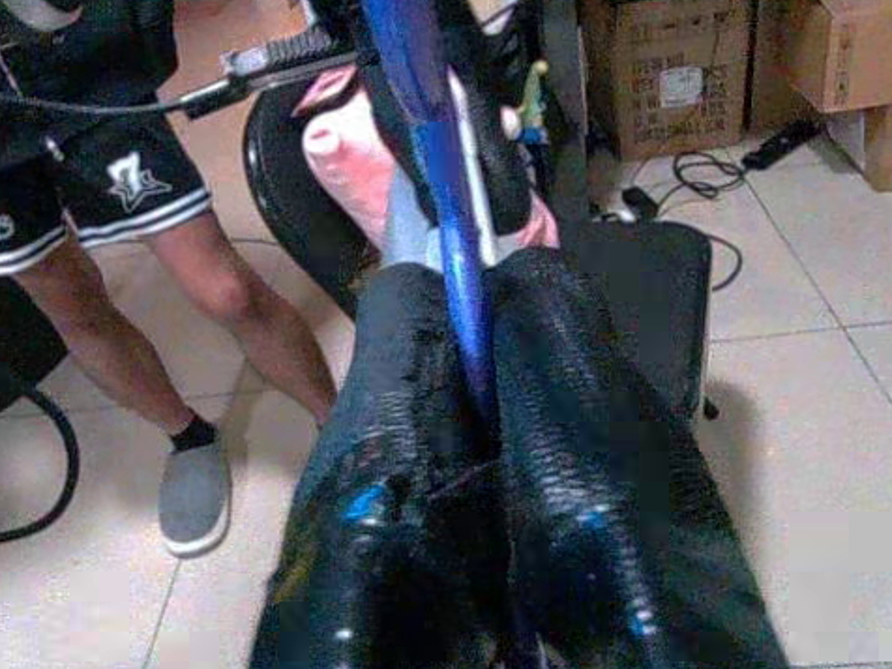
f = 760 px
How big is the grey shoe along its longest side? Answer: 169 millimeters
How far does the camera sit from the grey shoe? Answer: 1160 millimeters
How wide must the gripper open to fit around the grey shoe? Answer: 104 millimeters
